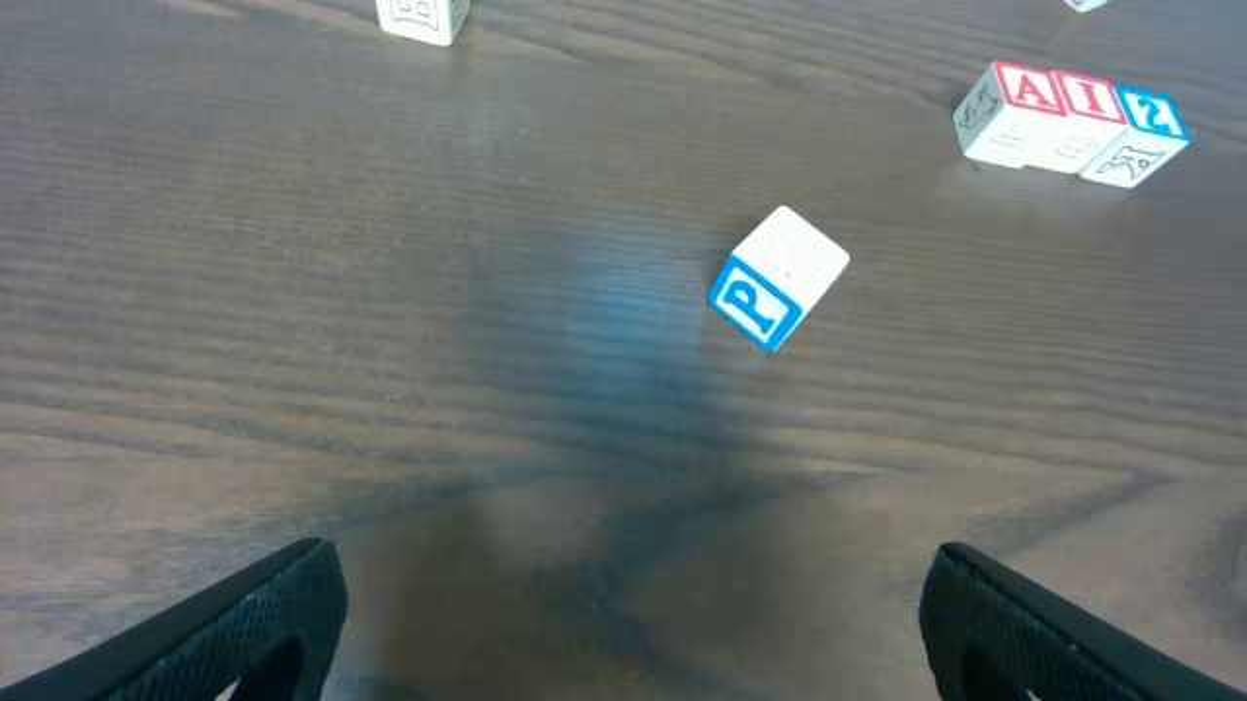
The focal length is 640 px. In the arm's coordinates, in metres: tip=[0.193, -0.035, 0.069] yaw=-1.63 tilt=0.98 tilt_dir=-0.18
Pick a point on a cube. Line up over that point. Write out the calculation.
Cube: pixel (786, 263)
Spot straight below the gripper: (564, 632)
Error right in the picture ≈ 0.061 m
Error up in the picture ≈ 0.107 m
Picture right, in the arm's axes = (cos(yaw), sin(yaw)) = (cos(-1.63), sin(-1.63)) = (-0.059, -0.998)
Picture up, in the arm's axes = (-sin(yaw), cos(yaw)) = (0.998, -0.059)
Move = error right × picture right + error up × picture up = 0.061 × (-0.059, -0.998) + 0.107 × (0.998, -0.059) = (0.103, -0.067) m
Target = tip + move = (0.193, -0.035) + (0.103, -0.067) = (0.296, -0.102) m
Distance to move = √(0.103² + (-0.067)²) = 0.123 m
Lined up before the move (within 0.02 m)? 0.123 ≥ 0.02, so no
